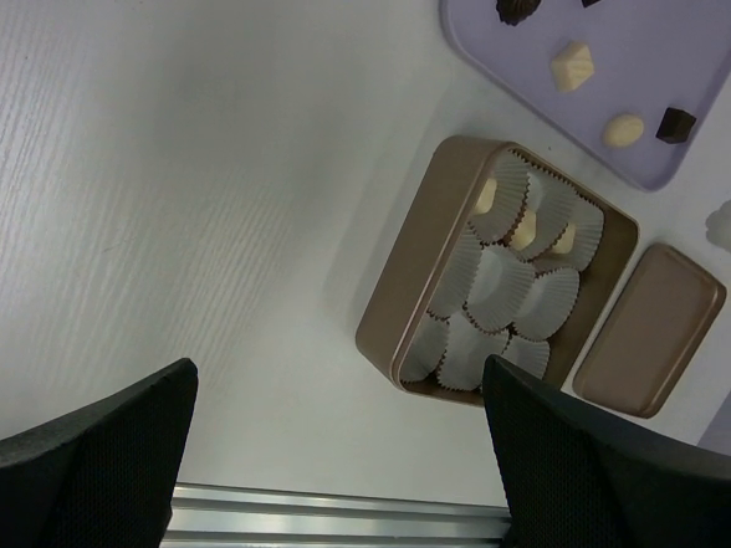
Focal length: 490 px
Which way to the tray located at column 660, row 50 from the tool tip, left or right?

Right

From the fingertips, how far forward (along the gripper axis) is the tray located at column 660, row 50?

342 millimeters

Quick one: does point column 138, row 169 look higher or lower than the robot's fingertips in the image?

Higher

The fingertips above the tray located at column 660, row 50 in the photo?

No

